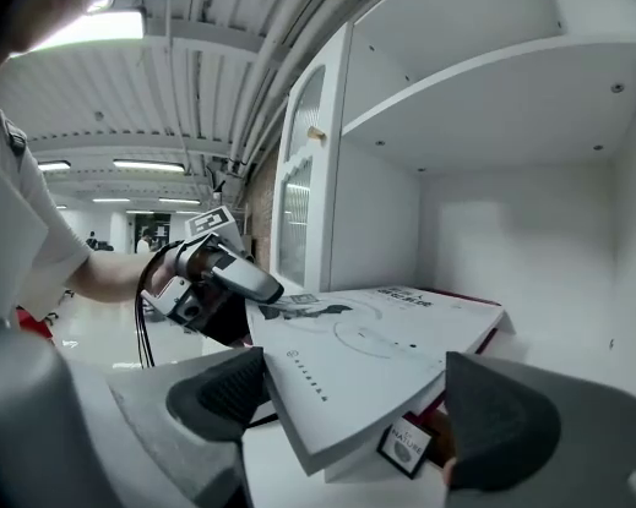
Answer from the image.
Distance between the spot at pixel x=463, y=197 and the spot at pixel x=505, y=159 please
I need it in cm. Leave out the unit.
10.9
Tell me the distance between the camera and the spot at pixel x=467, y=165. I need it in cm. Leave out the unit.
26.6
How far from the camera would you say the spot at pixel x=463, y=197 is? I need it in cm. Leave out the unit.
29.5
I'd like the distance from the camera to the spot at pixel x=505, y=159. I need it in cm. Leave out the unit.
20.3
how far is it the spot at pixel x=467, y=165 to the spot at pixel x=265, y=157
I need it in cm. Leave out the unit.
237.9
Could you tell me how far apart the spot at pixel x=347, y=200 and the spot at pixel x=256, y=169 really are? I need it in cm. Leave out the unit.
250.9
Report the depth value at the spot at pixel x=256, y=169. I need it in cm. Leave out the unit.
239.7
